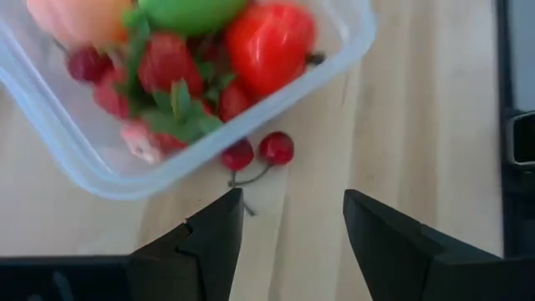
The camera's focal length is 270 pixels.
**Question:** If the gripper's fingertips are the origin and the axes are the camera's (x right, y up, z backward), what are the tupperware's coordinates in cm?
**Answer:** (-9.3, 2.3, -0.7)

**Question:** What is the position of the cherry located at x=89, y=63 in cm, measured from the camera along the axes x right, y up, z backward?
**Answer:** (-10.9, 5.4, -16.2)

